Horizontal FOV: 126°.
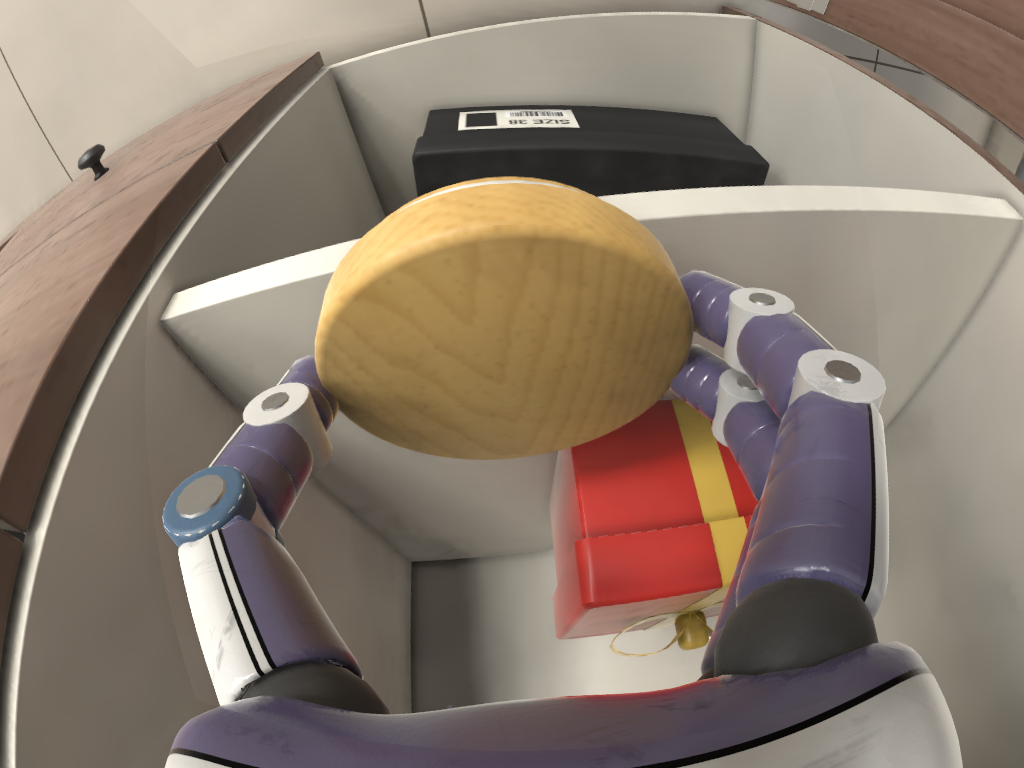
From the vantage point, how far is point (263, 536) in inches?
2.76

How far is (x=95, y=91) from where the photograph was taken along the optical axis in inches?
14.11

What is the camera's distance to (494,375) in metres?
0.118

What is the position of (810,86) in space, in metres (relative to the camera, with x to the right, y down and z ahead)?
(0.261, -0.260, 0.291)

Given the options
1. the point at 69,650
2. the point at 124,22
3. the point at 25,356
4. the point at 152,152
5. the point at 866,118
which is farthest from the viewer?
the point at 124,22

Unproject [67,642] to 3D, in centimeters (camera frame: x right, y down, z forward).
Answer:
(-14.7, 8.5, 8.6)

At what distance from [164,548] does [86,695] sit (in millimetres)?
73

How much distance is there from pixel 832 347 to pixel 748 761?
8.0 centimetres

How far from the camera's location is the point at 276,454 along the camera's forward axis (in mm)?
91

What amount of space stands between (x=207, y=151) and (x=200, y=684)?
0.278 meters

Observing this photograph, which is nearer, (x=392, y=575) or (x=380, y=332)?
(x=380, y=332)

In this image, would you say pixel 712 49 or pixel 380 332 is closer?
pixel 380 332

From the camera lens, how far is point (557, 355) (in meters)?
0.113

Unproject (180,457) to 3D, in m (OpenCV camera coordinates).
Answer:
(-0.147, 0.033, 0.169)

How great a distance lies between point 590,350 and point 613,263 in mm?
28

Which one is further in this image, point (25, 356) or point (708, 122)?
point (708, 122)

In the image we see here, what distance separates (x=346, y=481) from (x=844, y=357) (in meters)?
0.286

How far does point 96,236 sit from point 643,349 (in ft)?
0.923

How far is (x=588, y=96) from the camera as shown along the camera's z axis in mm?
410

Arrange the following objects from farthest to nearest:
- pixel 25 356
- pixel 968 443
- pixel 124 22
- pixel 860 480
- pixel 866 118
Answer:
pixel 124 22 > pixel 866 118 > pixel 968 443 > pixel 25 356 > pixel 860 480

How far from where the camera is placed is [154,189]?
0.629 ft

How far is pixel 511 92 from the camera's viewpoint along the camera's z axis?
0.405 m

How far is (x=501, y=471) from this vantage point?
28.7cm
